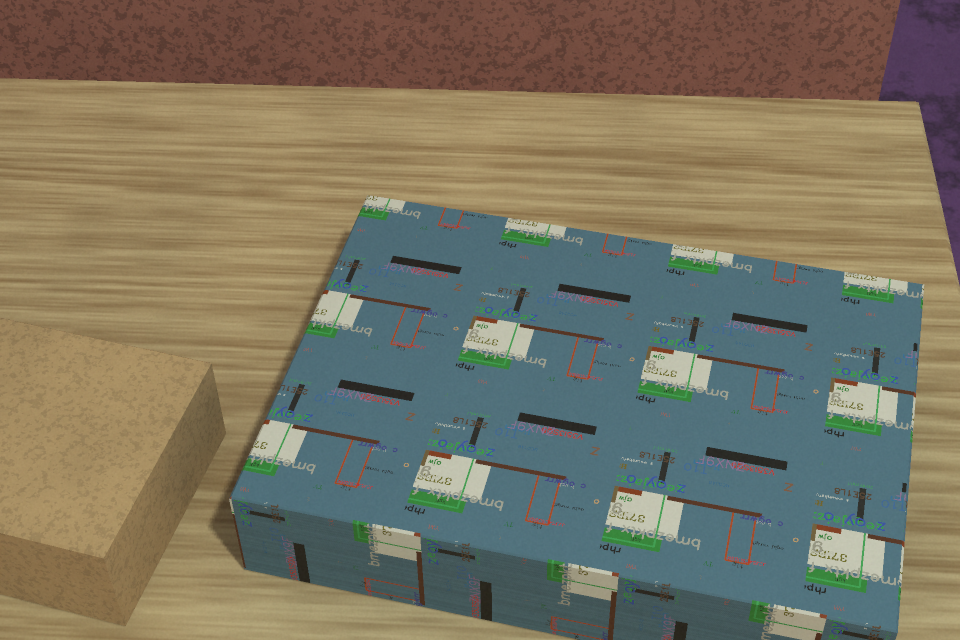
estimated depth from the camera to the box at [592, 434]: 0.501 m
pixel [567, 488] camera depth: 0.486 m
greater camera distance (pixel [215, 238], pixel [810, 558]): pixel [215, 238]
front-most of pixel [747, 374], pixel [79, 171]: pixel [747, 374]
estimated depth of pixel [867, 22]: 0.789 m
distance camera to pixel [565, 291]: 0.547 m
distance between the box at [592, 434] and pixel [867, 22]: 0.381 m
